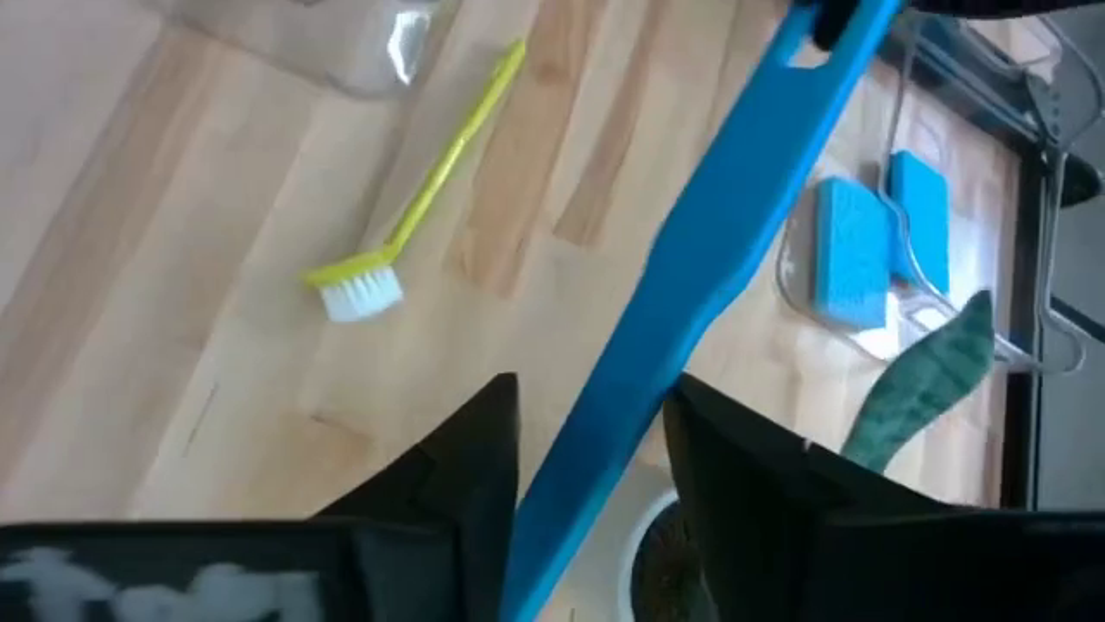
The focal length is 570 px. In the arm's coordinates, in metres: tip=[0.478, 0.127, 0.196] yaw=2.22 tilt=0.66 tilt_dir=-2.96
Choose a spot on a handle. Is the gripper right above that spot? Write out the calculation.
Handle: at (743, 192)
Going straight down, the gripper lands at: (603, 402)
Error right in the image ≈ 0.022 m
Error up in the image ≈ 0.039 m
Image right, in the arm's axes = (cos(yaw), sin(yaw)) = (cos(2.22), sin(2.22)) = (-0.605, 0.797)
Image up, in the arm's axes = (-sin(yaw), cos(yaw)) = (-0.797, -0.605)
Move = error right × image right + error up × image up = 0.022 × (-0.605, 0.797) + 0.039 × (-0.797, -0.605) = (-0.044, -0.006) m
New position = tip + move = (0.478, 0.127) + (-0.044, -0.006) = (0.434, 0.121) m
Length of the move = √((-0.044)² + (-0.006)²) = 0.044 m
Lined up (within 0.02 m)? 0.044 ≥ 0.02, so no
